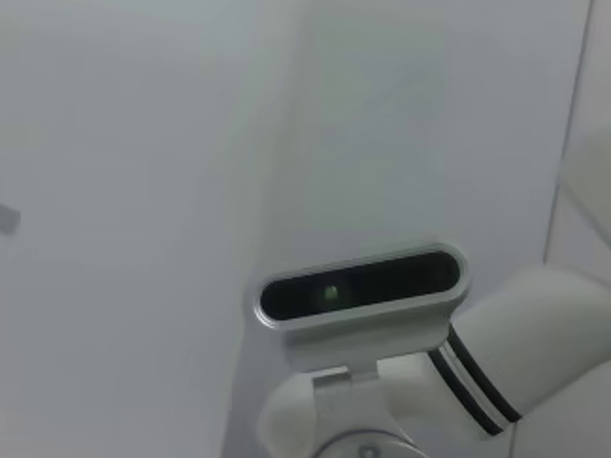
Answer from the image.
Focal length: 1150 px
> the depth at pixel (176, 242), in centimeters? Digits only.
87.9
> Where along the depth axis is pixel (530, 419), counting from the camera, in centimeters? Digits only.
143.6
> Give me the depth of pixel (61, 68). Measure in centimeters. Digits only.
86.4
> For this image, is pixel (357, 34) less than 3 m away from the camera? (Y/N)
Y
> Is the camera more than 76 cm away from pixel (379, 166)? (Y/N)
Y
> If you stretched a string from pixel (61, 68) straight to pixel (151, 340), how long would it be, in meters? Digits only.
0.220
